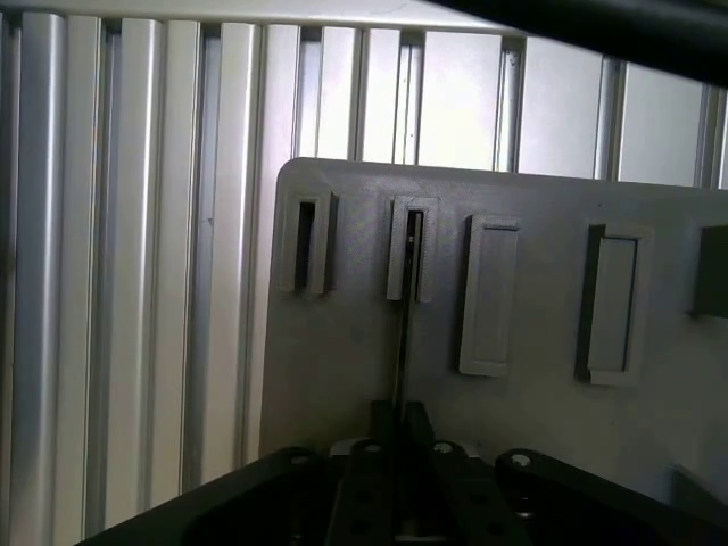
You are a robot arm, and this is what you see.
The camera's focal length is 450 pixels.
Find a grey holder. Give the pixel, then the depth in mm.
[342, 387], 173 mm
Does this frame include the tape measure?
no
